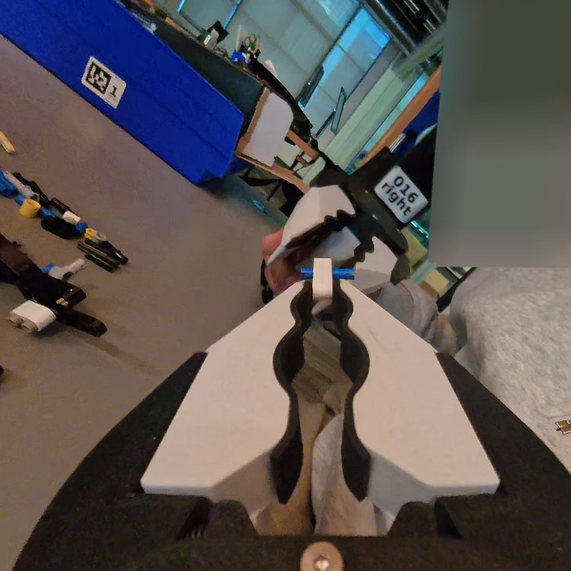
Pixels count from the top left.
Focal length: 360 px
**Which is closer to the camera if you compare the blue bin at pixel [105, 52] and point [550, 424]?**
point [550, 424]

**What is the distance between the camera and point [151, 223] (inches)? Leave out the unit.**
13

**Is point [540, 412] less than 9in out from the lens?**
Yes.

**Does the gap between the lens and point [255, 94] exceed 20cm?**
Yes.

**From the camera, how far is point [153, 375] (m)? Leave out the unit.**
0.19

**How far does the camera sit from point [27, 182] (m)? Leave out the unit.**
0.25

